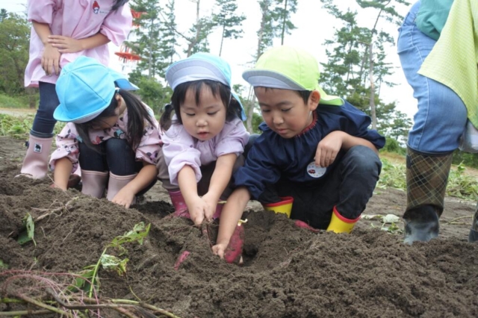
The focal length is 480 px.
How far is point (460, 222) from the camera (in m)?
3.649
